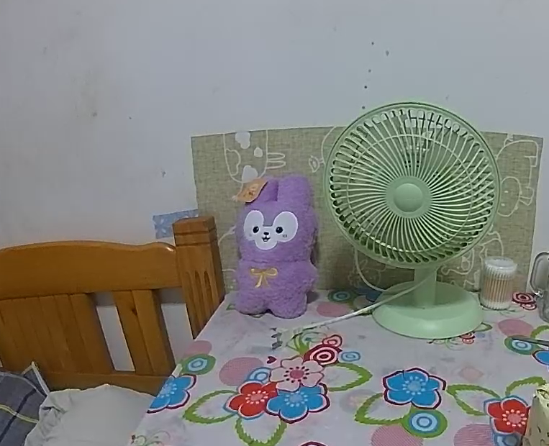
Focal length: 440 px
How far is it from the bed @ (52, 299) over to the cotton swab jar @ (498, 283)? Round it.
Just about 87 centimetres.
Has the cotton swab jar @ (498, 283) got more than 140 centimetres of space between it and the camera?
No
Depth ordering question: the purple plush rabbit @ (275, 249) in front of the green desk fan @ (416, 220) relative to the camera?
No
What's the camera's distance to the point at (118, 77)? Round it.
Approximately 76 centimetres.
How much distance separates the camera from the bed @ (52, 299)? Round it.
Close to 86 centimetres.
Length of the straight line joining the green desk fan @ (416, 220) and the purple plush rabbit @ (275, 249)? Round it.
I get 24 centimetres.
